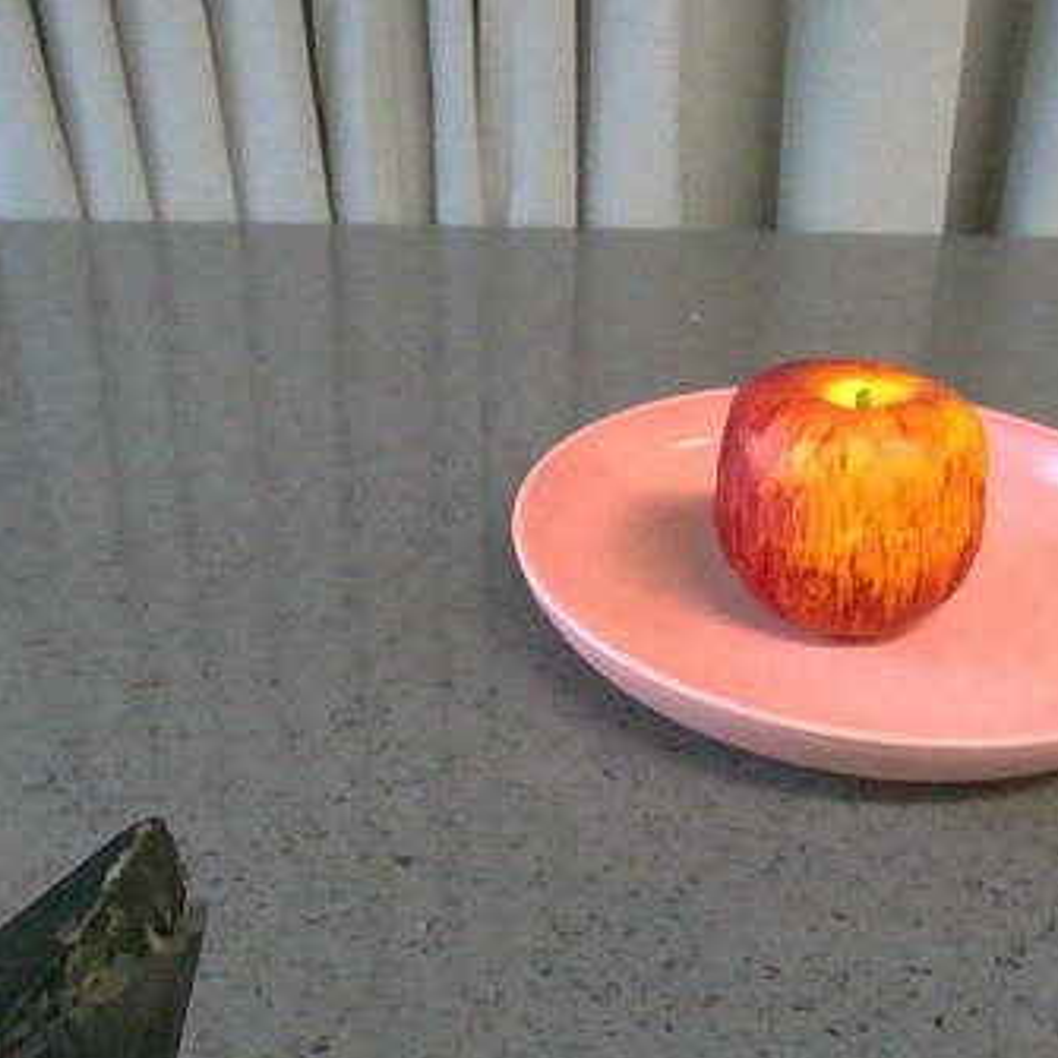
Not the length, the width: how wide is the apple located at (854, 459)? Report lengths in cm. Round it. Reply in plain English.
A gripper closing on the apple located at (854, 459) needs an opening of about 7 cm.

